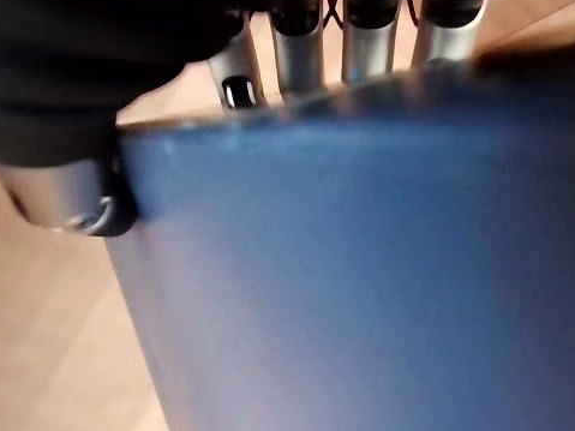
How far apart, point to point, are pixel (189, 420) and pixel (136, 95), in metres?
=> roughly 0.126 m
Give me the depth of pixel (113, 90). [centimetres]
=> roughly 6.7 cm
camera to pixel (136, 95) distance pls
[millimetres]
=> roughly 72 mm
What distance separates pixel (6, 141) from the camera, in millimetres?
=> roughly 71 mm
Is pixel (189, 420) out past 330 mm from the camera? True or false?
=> false
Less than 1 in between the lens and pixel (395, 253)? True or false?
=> false
